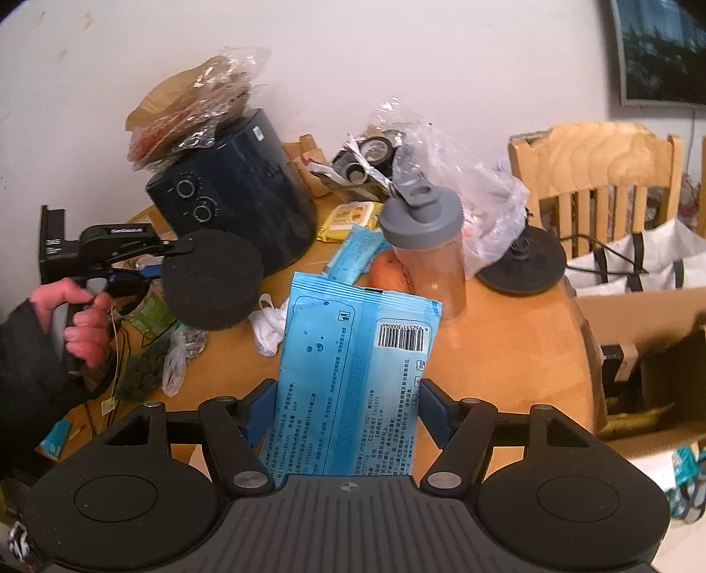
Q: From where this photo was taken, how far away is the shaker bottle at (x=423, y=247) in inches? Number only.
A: 12.4
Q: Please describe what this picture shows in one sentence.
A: A black gripper holds a light blue packet in front of a cluttered wooden table bearing a dark appliance, a shaker bottle and plastic bags, while a person's hand grips a black device on the left.
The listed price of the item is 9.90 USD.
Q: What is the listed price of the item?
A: The listed price of the item is 9.90 USD.
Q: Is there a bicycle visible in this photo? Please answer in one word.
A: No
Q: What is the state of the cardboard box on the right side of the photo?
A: The cardboard box is open.
